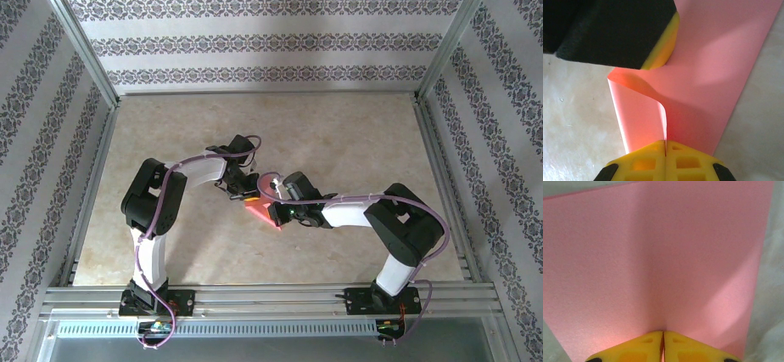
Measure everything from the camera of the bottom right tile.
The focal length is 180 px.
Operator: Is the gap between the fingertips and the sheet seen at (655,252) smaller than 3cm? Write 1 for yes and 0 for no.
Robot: 0
